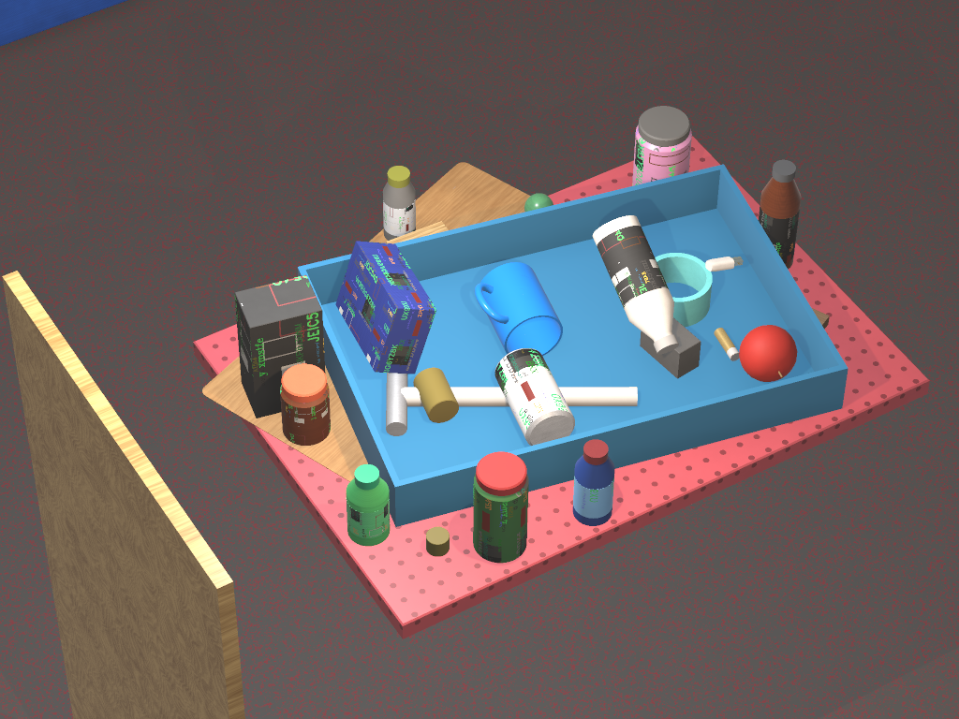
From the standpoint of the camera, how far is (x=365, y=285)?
3636mm

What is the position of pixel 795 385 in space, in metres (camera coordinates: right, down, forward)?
(0.396, 0.032, 3.566)

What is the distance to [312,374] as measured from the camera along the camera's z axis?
139.21 inches

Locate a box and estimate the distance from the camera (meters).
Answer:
(385, 307), 3.580 meters

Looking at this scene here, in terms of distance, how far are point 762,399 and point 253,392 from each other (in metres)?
0.639

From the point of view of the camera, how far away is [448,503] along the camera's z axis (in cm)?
349.4

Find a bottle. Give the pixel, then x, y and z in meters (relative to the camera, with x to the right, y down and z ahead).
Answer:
(781, 210), at (0.394, -0.195, 3.719)

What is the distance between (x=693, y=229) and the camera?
3853 millimetres

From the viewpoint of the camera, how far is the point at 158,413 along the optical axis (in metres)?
4.646

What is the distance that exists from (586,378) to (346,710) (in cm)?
83.2

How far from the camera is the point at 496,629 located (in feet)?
14.256

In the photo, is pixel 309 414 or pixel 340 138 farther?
pixel 340 138

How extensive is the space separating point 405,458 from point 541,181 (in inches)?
60.91

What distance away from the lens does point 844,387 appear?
360.3 centimetres

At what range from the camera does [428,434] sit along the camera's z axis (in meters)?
3.593

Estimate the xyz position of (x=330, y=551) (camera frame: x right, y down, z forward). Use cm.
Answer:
(-23.3, 30.1, 444.8)

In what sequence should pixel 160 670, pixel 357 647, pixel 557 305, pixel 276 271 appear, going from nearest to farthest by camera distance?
pixel 160 670
pixel 557 305
pixel 357 647
pixel 276 271

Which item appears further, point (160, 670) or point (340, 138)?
point (340, 138)

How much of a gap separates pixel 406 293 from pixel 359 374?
14.1 cm
